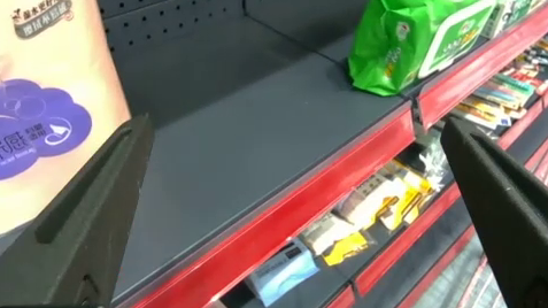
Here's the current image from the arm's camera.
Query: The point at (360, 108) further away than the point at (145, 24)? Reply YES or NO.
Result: NO
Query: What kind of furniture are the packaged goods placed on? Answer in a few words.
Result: Dark grey shelves with red edges
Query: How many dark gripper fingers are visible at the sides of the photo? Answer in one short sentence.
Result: There are two gripper fingers.
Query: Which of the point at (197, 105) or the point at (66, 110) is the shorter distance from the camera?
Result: The point at (66, 110), by the look of it.
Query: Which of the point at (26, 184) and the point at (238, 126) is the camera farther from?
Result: The point at (238, 126) is further.
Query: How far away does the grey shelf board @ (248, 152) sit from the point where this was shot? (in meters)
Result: The camera is 0.355 metres from the grey shelf board @ (248, 152).
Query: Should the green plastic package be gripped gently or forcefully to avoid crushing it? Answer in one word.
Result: Gently
